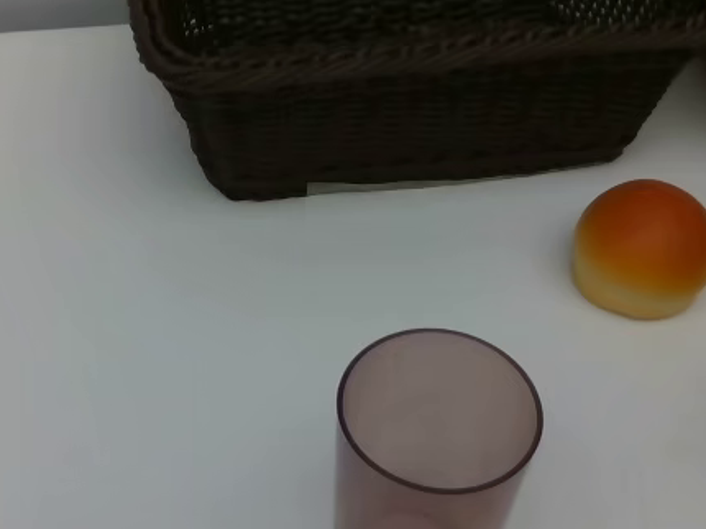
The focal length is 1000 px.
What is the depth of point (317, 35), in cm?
63.1
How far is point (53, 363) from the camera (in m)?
0.467
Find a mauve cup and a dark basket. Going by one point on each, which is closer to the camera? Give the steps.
Mauve cup: pixel (439, 409), depth ≈ 38.2 cm
Dark basket: pixel (358, 63), depth ≈ 45.3 cm
Comparison: 38.2 < 45.3
Closer: mauve cup
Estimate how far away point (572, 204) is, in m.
0.537
